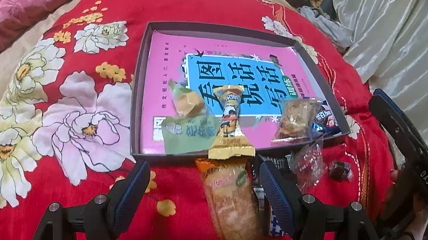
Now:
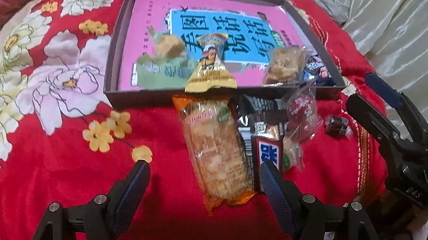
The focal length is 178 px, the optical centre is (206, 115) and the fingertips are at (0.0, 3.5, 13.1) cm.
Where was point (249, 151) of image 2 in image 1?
[261, 207]
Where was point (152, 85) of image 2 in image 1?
[177, 149]
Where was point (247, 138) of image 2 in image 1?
[261, 197]
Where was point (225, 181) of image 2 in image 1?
[240, 231]
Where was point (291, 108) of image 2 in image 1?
[299, 165]
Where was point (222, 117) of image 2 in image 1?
[240, 180]
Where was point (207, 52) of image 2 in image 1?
[228, 117]
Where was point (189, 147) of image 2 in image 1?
[210, 203]
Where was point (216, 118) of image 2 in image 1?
[235, 181]
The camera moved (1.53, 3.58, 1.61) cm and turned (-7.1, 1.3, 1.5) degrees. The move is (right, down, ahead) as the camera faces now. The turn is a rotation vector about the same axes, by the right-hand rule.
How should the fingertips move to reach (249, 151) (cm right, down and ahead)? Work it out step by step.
Match in image 1: (261, 207)
Lens distortion: too large to triangulate
Depth ~ 13.5 cm
Right of the camera = (x - centre x) * depth / focal length = (249 - 206) * 13.5 / 178 = 3.3 cm
Down from the camera = (y - centre y) * depth / focal length = (151 - 115) * 13.5 / 178 = 2.7 cm
Offset = (right, down, depth) - fingertips = (3.3, 2.7, 13.5) - (0.0, 3.5, 13.1) = (3.3, -0.8, 0.4) cm
Is that point where the fingertips would close? maybe
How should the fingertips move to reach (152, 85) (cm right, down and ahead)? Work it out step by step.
Match in image 1: (177, 149)
Lens distortion: small
Without the rotation = (177, 149) rotated by (7.1, -1.3, -1.5) degrees = (174, 127)
Disparity in y = 127 - 85 = 42 px
Pixels from centre = 127 - 115 = 12 px
Depth = (focal length * move down - pixels from centre * move ahead) / disparity = (178 * 3.58 - 12 * 1.61) / 42 = (637.24 - 19.32) / 42 = 617.92 / 42 = 14.7 cm
Right of the camera ~ -4.6 cm
Down from the camera ~ -2.6 cm
Offset = (right, down, depth) - fingertips = (-4.6, -2.6, 14.7) - (0.0, 3.5, 13.1) = (-4.6, -6.1, 1.6) cm
Is that point where the fingertips would close? no
